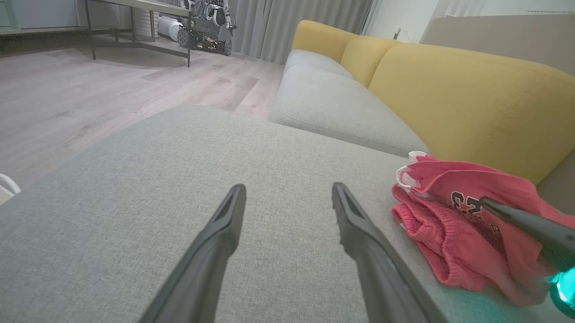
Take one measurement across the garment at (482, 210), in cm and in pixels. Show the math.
Real size ≈ 12.6 cm
Edges: (457, 286), (496, 169)
Size in the image = √((496 − 457)² + (286 − 169)²) = 123 px
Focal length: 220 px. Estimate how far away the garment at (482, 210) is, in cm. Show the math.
Distance from the camera = focal length × real size / size in the image = 220 × 12.6 / 123 = 22.5 cm
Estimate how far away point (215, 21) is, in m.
2.836
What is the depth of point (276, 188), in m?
0.292
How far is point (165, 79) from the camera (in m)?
1.603
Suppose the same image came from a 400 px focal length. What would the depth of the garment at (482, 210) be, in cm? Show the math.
Distance from the camera = focal length × real size / size in the image = 400 × 12.6 / 123 = 41.0 cm
